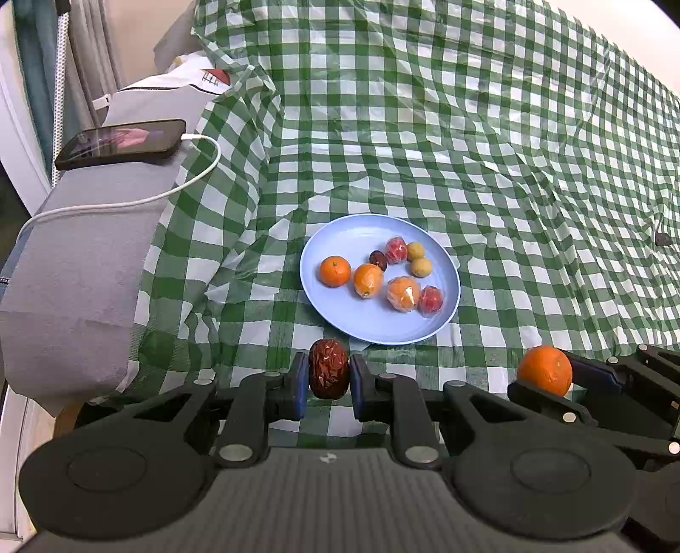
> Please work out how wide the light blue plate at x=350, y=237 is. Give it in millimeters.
197 millimeters
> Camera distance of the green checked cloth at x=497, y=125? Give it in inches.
23.9 inches
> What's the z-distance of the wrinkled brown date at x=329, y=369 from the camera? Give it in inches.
5.3 inches
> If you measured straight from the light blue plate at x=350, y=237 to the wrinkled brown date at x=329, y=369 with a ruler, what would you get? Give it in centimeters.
30.9 centimeters
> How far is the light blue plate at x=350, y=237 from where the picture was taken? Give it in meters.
0.425 meters
